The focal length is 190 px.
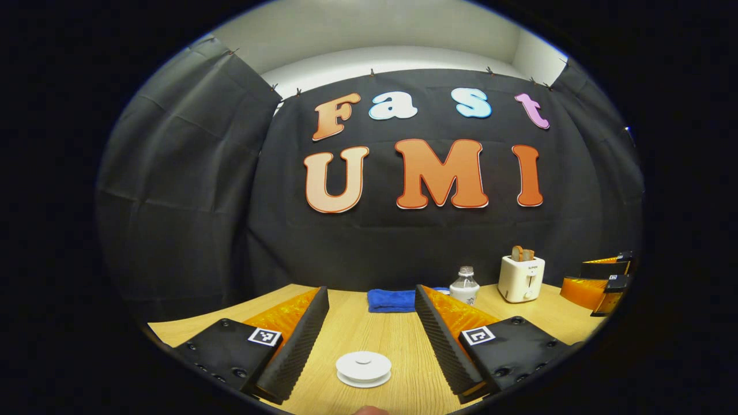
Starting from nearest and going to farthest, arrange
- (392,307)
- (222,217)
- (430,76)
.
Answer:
(392,307)
(222,217)
(430,76)

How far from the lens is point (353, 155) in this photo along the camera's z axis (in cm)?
81.7

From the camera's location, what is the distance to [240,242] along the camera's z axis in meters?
0.766

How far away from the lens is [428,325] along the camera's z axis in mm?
100

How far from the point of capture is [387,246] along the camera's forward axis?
722 millimetres

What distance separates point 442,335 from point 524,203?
753 millimetres

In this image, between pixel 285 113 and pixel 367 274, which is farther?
pixel 285 113

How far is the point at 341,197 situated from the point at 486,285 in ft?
2.550

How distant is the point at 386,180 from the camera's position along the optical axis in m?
0.756

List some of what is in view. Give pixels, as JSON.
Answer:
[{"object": "lidded teacup", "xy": [364, 369]}]

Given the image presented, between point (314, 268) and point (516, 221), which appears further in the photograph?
point (314, 268)

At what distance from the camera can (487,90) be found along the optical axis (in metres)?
0.651

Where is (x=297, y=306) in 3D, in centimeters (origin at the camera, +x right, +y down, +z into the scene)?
(-5.2, 7.8, 10.8)

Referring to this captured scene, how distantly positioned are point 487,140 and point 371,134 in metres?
0.541

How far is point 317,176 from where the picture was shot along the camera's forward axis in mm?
849

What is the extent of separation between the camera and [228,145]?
0.664 meters

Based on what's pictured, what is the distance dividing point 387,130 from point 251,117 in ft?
2.710

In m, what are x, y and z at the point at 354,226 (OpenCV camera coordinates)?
(-0.064, 0.075, 0.766)
